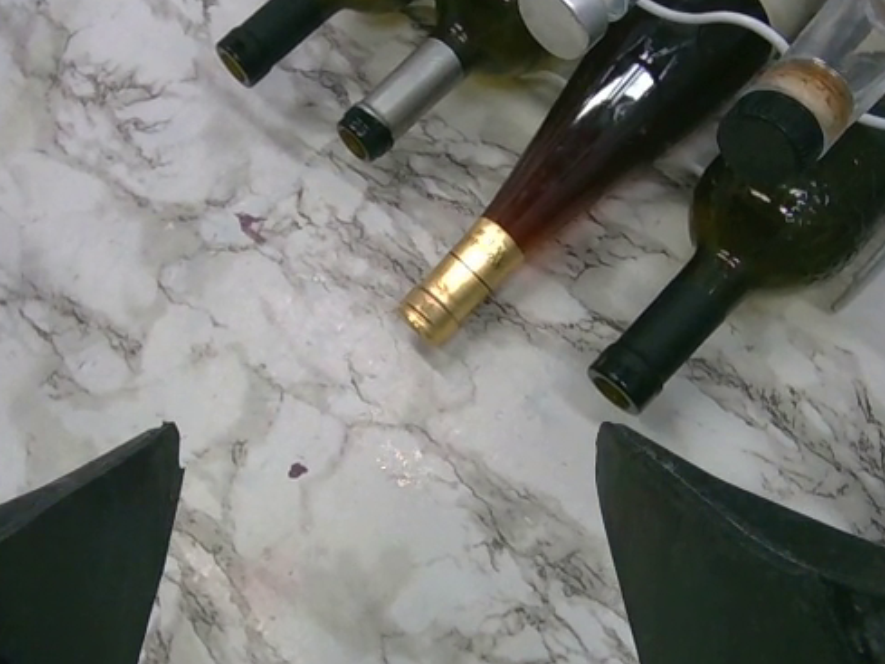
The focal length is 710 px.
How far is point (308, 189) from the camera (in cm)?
41.4
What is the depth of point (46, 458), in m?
0.377
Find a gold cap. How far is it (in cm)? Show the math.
Pixel: (485, 256)
Endpoints: (414, 329), (507, 233)
Size in pixels = sqrt((507 - 414)^2 + (329 - 233)^2) = 134 px
True size ≈ 6.4 cm
Distance = focal length * true size / size in pixels = 710 * 6.4 / 134 = 33.9 cm
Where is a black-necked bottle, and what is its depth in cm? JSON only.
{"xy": [791, 232], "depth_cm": 29.0}
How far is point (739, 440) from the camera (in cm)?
32.9
